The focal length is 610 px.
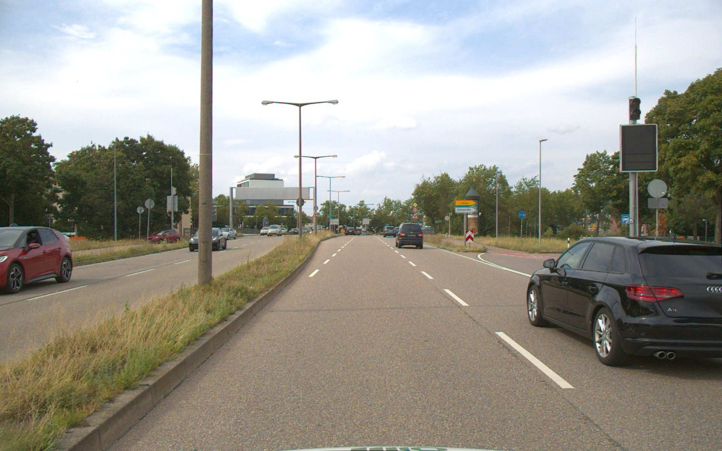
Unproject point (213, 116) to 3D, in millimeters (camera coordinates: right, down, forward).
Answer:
(-2583, -1697, 10231)

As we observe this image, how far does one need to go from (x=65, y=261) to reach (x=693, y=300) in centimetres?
1639

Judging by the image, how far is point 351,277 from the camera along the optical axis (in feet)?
57.1

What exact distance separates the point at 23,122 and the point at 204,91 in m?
54.3

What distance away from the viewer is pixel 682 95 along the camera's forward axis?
42684mm

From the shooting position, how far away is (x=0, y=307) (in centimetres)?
1186

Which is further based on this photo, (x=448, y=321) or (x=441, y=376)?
(x=448, y=321)

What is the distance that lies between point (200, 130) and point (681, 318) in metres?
7.54

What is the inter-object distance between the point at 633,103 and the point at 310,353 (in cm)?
1957

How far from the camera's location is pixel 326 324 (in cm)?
922

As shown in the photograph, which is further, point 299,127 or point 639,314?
point 299,127

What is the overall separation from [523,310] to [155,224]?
230 feet

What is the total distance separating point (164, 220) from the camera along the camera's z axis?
7568cm

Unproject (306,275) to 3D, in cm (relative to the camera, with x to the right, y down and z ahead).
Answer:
(-180, 152, 1798)

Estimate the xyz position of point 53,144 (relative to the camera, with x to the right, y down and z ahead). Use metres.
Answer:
(-30.03, -7.05, 58.21)

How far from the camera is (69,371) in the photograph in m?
4.74

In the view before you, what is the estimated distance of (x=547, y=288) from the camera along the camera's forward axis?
908 centimetres

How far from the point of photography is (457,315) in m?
10.4

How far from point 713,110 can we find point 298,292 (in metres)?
35.6

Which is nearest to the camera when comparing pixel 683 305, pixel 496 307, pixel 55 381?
pixel 55 381

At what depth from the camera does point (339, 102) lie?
147ft

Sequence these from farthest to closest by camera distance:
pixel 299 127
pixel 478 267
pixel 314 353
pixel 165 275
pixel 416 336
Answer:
pixel 299 127 → pixel 478 267 → pixel 165 275 → pixel 416 336 → pixel 314 353

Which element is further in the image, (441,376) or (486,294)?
(486,294)
